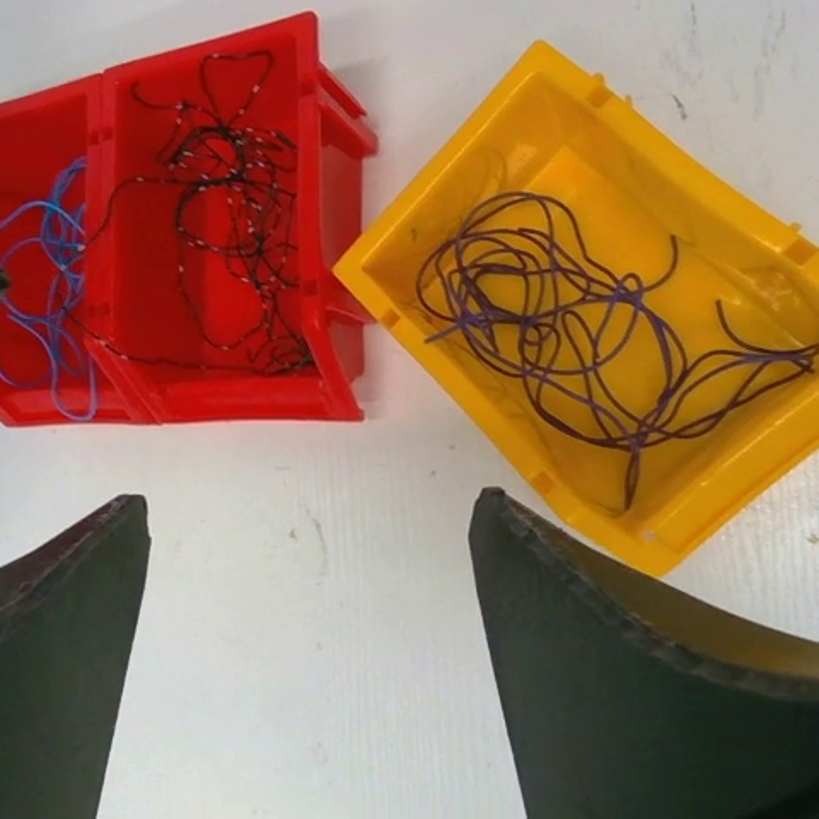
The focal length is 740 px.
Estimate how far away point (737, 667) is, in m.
0.060
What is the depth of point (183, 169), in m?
0.403
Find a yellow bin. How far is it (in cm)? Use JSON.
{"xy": [557, 140], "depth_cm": 33.2}
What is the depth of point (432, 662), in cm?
37.0
